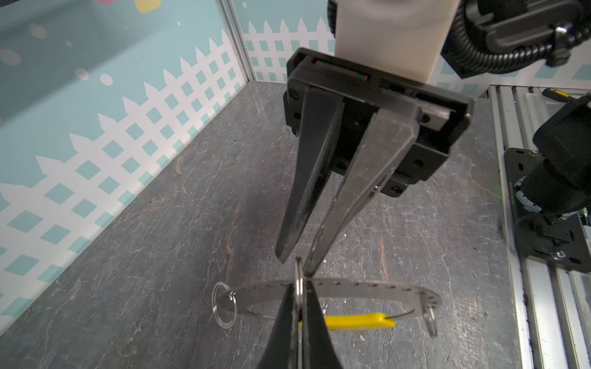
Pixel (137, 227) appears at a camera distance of 43.5 centimetres.
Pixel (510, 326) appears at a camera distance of 24.5 centimetres.
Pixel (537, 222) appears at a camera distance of 29.7 centimetres.
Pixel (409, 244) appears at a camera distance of 32.0 centimetres.
